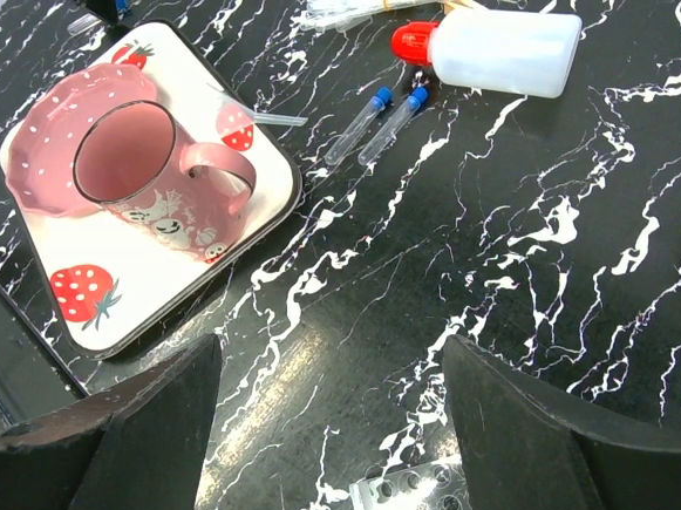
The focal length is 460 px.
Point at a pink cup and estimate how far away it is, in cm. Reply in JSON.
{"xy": [140, 167], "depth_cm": 38.4}
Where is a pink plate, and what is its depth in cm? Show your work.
Position in the image: (43, 147)
Opposite edges: (36, 211), (112, 65)
Apparent size = √((112 - 36)² + (211 - 65)²) = 165 px
Physical size ≈ 18.9 cm
Distance from the camera = focal length × physical size / apparent size = 460 × 18.9 / 165 = 52.7 cm
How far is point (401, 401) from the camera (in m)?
0.335
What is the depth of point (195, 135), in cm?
47.7
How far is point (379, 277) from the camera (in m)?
0.372
